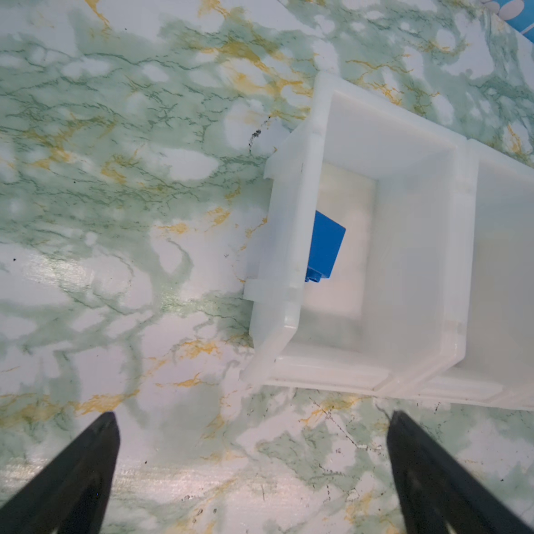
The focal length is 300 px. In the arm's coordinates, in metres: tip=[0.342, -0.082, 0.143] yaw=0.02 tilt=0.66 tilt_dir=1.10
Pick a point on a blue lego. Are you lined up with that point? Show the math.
Blue lego: at (328, 233)
Going straight down, the gripper lands at: (185, 349)
Gap right in the image ≈ 0.096 m
Gap up in the image ≈ 0.077 m
Image right, in the arm's axes = (cos(yaw), sin(yaw)) = (cos(0.02), sin(0.02)) = (1.000, 0.020)
Image up, in the arm's axes = (-sin(yaw), cos(yaw)) = (-0.020, 1.000)
Move = gap right × image right + gap up × image up = 0.096 × (1.000, 0.020) + 0.077 × (-0.020, 1.000) = (0.094, 0.079) m
Goal = tip + move = (0.342, -0.082) + (0.094, 0.079) = (0.436, -0.003) m
Length of the move = √(0.094² + 0.079²) = 0.123 m
Lined up (within 0.02 m)? 0.123 ≥ 0.02, so no
